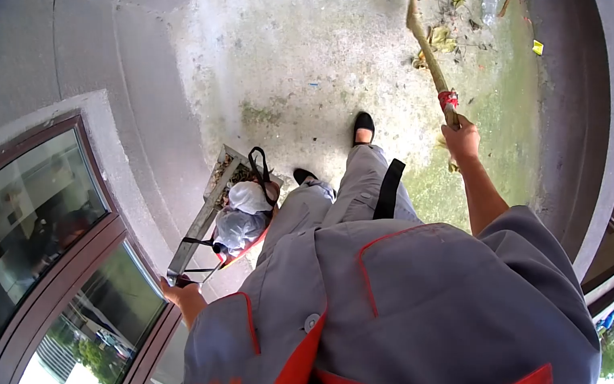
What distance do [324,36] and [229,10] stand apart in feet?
1.594

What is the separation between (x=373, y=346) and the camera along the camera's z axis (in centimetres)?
13.4

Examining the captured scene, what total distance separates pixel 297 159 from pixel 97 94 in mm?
1078

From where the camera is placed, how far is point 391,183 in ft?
1.407

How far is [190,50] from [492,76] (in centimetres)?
150.2

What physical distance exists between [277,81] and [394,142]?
607 millimetres

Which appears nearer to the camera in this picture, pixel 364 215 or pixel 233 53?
pixel 364 215

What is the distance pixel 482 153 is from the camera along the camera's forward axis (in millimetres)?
1019

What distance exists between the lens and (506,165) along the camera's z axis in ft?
3.334

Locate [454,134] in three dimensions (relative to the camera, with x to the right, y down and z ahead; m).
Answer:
(0.284, -0.112, 0.407)

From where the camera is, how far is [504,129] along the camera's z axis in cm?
94.7

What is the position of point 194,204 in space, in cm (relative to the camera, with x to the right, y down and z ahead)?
(-62.2, 6.7, 126.8)

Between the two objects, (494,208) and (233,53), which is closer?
(494,208)

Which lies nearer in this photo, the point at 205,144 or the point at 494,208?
the point at 494,208

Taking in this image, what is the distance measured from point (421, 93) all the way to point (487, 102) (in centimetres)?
36.1

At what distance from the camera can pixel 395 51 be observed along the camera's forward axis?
901 mm

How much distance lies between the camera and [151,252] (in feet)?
3.596

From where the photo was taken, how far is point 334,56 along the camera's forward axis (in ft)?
3.145

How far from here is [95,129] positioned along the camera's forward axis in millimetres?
831

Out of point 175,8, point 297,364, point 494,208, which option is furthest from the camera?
point 175,8

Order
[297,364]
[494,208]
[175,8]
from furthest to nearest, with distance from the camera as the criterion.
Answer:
[175,8], [494,208], [297,364]

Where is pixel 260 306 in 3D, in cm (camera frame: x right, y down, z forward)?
(-4.4, 10.7, 21.1)

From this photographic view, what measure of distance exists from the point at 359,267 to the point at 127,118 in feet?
4.042
